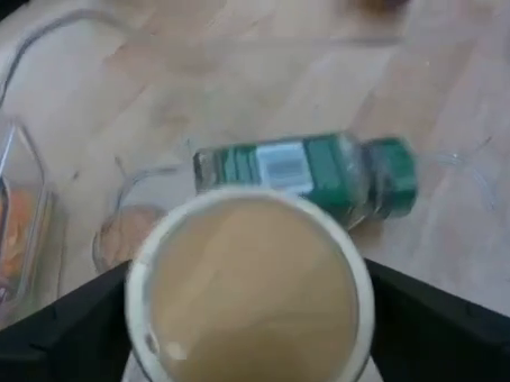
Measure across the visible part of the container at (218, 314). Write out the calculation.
Physical span ≈ 5.5 cm
Edges: (126, 295), (372, 295)
Apparent span = 372 − 126 = 246 px
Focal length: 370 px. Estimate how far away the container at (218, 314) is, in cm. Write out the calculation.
Distance from the camera = focal length × physical span / apparent span = 370 × 5.5 / 246 = 8.3 cm
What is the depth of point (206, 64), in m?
0.274
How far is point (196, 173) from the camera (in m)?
0.180
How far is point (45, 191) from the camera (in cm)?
23.0
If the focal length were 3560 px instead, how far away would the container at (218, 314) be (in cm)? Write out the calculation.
Distance from the camera = focal length × physical span / apparent span = 3560 × 5.5 / 246 = 79.6 cm
